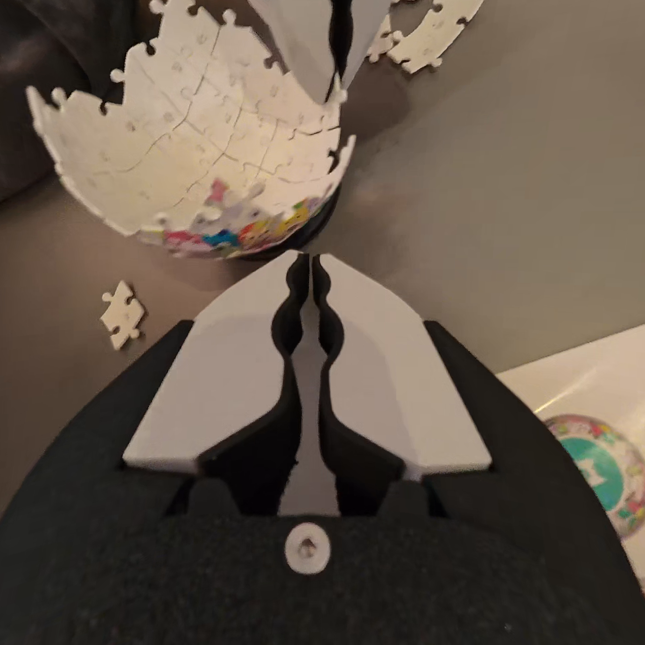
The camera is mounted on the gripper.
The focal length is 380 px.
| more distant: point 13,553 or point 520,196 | Point 520,196. |
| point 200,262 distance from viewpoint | 0.223 m. |
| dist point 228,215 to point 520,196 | 0.144 m. |
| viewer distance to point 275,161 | 0.204 m. |
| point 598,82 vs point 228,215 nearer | Point 228,215. |
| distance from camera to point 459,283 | 0.183 m. |
